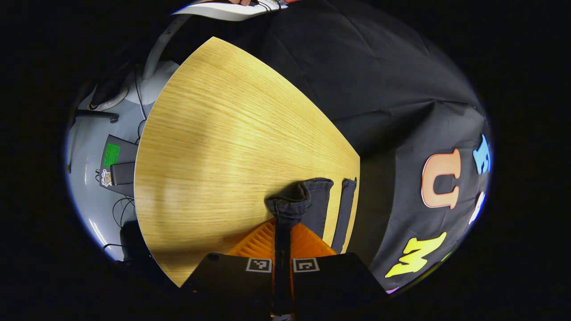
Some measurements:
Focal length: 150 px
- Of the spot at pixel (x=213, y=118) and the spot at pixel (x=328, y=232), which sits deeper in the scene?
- The farther one is the spot at pixel (x=328, y=232).
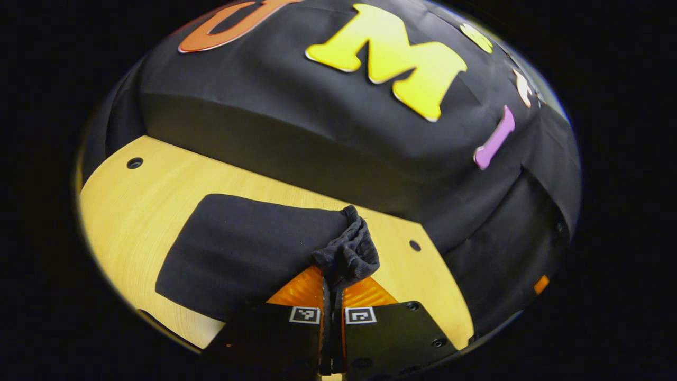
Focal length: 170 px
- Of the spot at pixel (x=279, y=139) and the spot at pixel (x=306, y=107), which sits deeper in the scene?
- The farther one is the spot at pixel (x=279, y=139).
